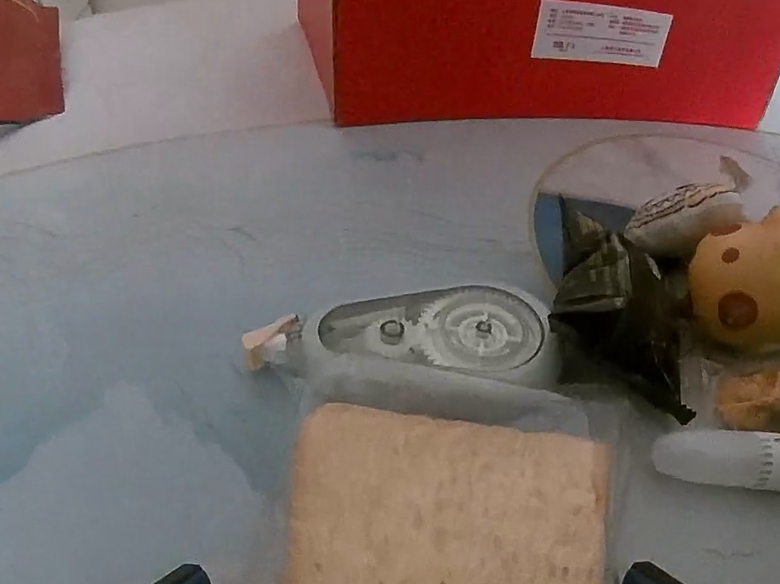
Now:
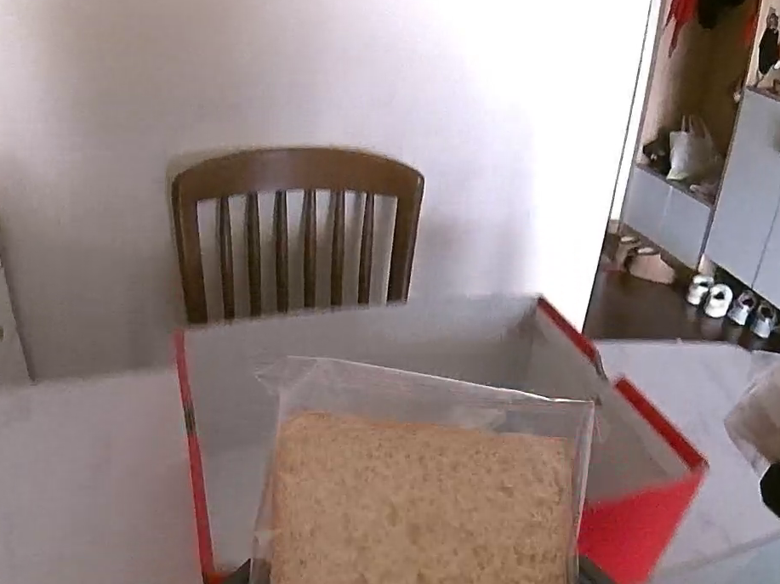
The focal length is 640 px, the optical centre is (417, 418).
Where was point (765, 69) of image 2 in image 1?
out of view
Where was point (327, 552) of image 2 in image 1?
moved
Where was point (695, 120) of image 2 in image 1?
out of view
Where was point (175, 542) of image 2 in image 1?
[282, 60]
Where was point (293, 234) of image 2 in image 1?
out of view
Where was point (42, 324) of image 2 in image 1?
hidden
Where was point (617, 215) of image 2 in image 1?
hidden
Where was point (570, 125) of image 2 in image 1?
out of view
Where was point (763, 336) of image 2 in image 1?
out of view
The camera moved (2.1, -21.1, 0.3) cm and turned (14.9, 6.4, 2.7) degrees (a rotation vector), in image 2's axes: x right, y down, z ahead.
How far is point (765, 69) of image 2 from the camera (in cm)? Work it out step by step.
Same point in image 1: out of view, so can't triangulate
Depth ≈ 209.0 cm
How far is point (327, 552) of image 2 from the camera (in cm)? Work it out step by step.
Same point in image 1: it moved, so can't triangulate
Depth ≈ 14.6 cm
